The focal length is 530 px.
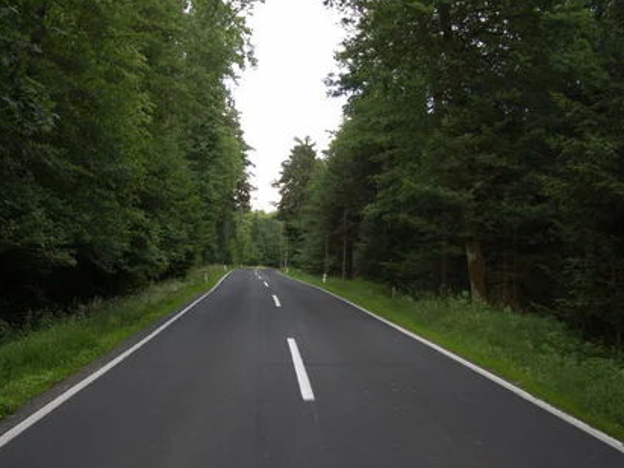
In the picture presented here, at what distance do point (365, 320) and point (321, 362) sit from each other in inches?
237

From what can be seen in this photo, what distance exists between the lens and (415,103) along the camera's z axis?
54.7 feet

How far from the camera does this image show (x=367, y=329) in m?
12.5

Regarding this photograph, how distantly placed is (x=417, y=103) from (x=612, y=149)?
8494 mm

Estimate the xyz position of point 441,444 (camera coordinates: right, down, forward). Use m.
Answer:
(1.18, 1.93, 4.85)

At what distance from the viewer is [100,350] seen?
9422 millimetres

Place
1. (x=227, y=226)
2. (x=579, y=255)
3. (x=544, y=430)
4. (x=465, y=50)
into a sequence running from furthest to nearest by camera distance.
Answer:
(x=227, y=226) → (x=465, y=50) → (x=579, y=255) → (x=544, y=430)

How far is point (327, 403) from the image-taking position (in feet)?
20.1

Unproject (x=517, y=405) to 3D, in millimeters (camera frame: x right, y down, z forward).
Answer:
(2392, 2000, 6202)

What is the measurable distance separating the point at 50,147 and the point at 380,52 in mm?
9318

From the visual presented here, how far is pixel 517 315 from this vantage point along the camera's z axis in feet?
41.6

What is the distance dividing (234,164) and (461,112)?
27031 millimetres

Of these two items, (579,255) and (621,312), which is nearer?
(621,312)

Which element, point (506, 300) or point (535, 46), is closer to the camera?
point (535, 46)

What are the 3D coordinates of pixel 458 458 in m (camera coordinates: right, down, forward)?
(1.25, 1.92, 4.52)

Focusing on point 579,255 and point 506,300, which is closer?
point 579,255

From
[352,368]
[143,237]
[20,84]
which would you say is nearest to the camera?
[20,84]

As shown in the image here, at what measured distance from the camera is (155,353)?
9286 mm

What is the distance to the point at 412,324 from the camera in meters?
13.3

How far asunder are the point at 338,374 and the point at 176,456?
3.54 m

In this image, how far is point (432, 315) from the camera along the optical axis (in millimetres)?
13791

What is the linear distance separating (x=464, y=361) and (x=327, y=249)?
124 feet

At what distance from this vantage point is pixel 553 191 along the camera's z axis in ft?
33.4
